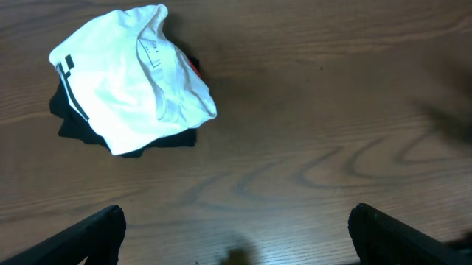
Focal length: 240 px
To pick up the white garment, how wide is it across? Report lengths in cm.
The estimated width of the white garment is 17.0 cm.

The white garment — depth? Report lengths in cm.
The estimated depth of the white garment from the camera is 34.2 cm.

